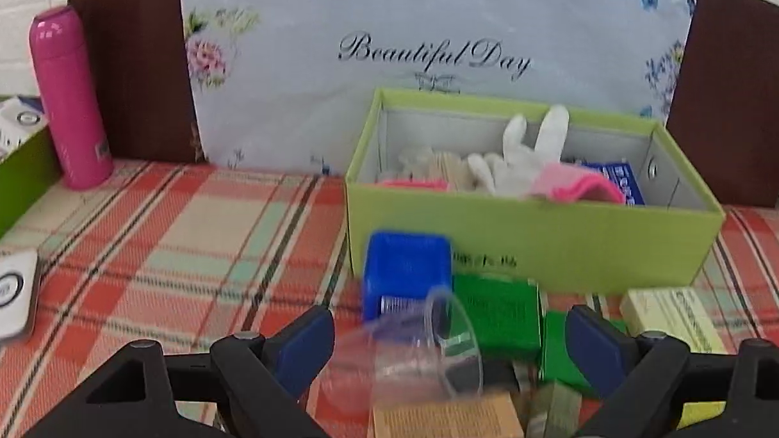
Q: To end up at the lime box at (539, 231), should the blue box at (406, 273) be nudged left or right?
Options: right | left
A: right
Q: Is the blue box at (406, 273) less broad than 30 mm?
Options: Yes | No
A: No
